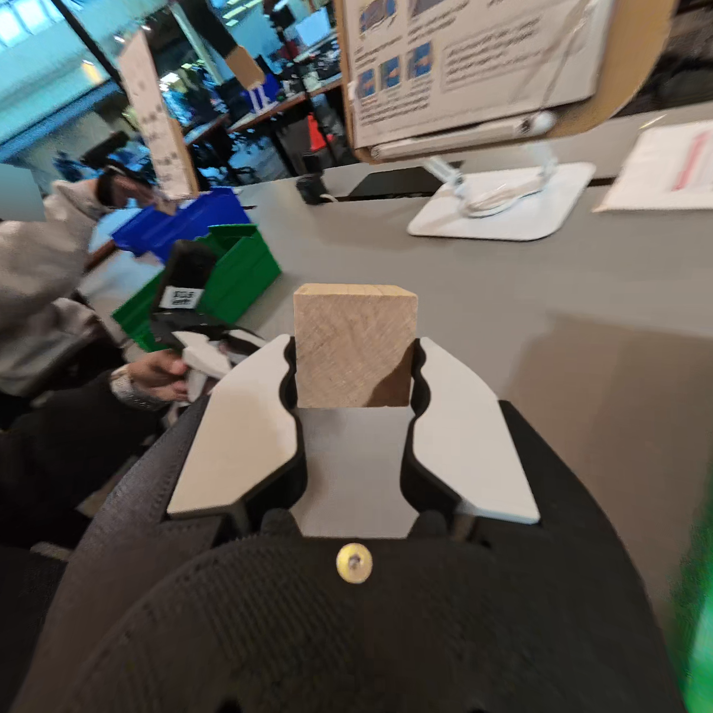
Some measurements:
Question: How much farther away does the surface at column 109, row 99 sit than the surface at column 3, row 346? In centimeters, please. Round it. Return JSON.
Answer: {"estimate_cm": 373}

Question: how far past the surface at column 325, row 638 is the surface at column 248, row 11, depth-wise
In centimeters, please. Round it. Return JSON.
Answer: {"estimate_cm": 463}

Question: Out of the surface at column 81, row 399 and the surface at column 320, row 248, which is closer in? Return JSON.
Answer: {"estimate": "surface at column 81, row 399"}

